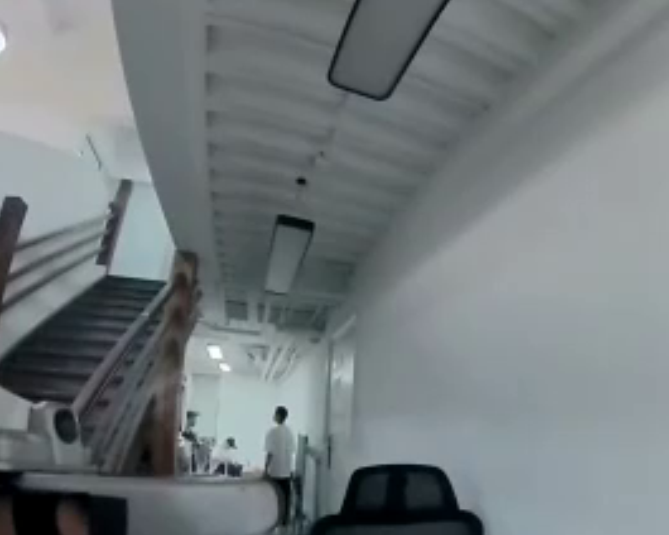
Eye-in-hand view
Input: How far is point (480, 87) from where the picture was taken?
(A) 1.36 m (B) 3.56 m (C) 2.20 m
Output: A
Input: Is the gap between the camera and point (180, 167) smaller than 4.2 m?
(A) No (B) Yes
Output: B
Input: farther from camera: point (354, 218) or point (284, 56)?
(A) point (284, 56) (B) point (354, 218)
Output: B
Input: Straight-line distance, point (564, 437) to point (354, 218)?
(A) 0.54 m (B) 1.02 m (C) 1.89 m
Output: C
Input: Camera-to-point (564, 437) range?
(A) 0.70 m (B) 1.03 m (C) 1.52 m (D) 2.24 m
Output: A
